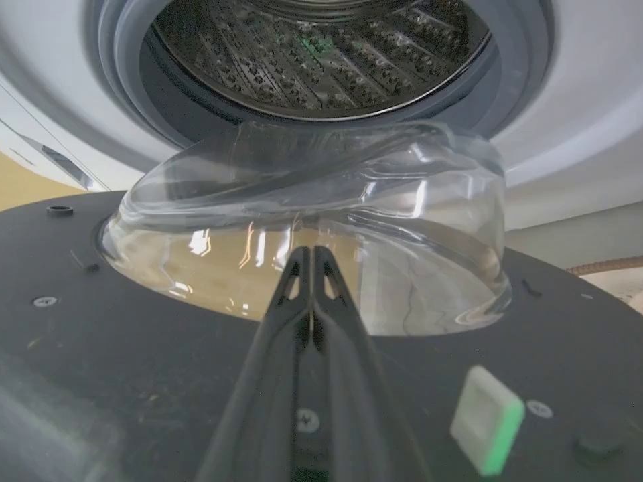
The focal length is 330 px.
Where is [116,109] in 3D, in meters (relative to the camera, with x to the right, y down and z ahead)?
(-0.183, -0.118, 0.282)

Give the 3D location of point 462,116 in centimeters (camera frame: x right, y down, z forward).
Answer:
(13.2, -11.7, 31.4)

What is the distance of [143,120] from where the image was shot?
0.992ft

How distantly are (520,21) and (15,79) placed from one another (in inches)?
13.55

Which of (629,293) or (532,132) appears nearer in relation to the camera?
(532,132)

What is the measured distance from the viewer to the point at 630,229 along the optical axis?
18.18 inches

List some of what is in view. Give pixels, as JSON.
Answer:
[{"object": "steel drum", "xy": [321, 59]}]

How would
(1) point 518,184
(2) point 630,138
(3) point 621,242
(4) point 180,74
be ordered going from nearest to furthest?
(2) point 630,138 < (4) point 180,74 < (1) point 518,184 < (3) point 621,242

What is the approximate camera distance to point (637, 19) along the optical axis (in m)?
0.182

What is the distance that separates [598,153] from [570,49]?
5.82 inches

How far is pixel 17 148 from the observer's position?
0.353 m

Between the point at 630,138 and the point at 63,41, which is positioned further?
the point at 630,138

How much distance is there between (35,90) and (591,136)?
0.465 meters

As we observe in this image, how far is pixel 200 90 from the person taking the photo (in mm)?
365

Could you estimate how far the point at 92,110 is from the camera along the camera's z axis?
283 mm

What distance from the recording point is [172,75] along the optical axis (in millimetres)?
316

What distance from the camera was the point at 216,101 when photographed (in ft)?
1.251

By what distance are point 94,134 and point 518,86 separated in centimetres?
38.4
